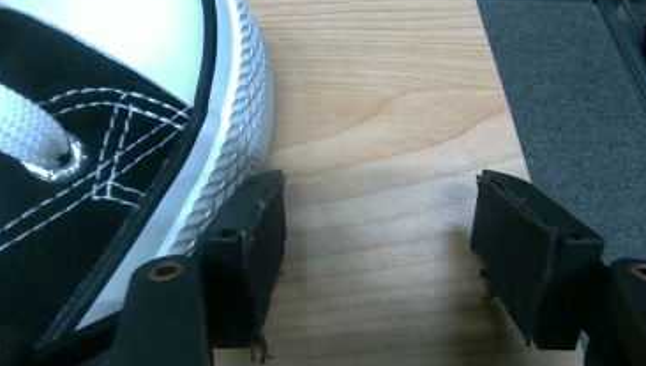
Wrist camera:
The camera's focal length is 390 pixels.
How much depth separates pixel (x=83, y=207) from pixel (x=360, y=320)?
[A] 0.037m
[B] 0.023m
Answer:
[B] 0.023m
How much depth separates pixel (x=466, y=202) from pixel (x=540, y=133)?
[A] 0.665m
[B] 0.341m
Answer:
[A] 0.665m
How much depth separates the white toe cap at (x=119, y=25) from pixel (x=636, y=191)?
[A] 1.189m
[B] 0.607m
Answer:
[B] 0.607m
